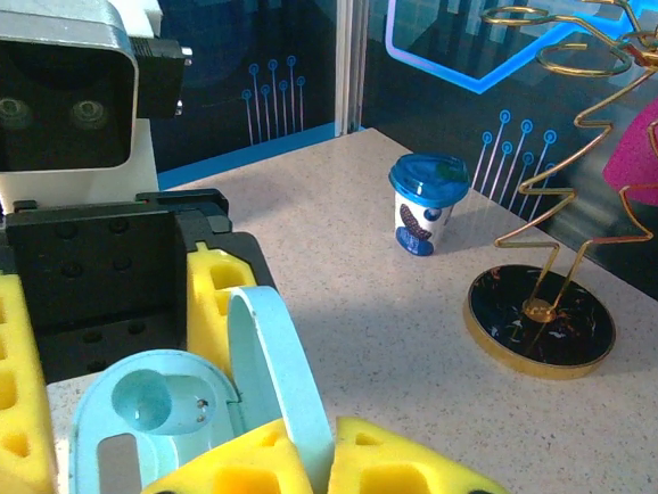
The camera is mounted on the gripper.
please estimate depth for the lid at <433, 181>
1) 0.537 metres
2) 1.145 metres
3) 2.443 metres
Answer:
1
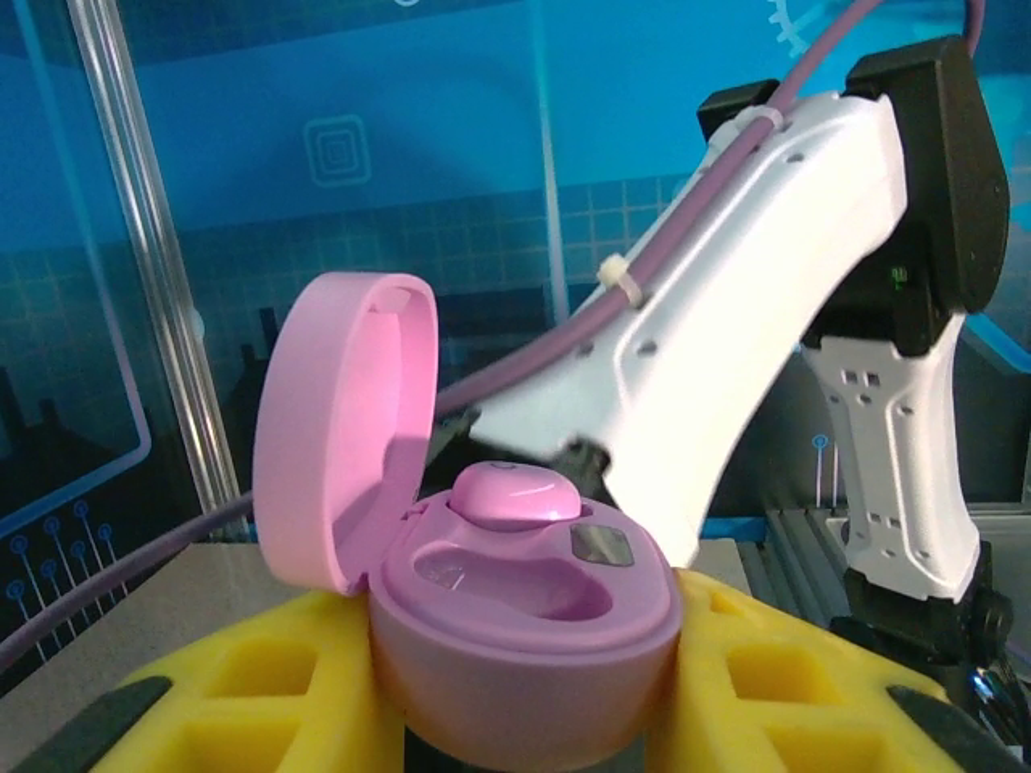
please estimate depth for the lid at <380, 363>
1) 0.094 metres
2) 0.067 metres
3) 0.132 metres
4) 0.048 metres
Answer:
1
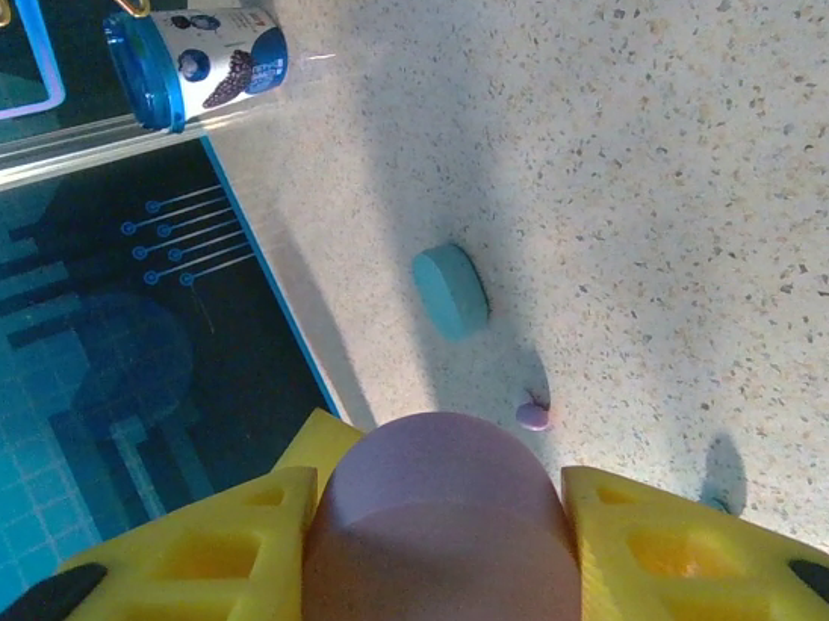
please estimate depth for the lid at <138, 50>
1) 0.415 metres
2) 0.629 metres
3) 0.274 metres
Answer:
1
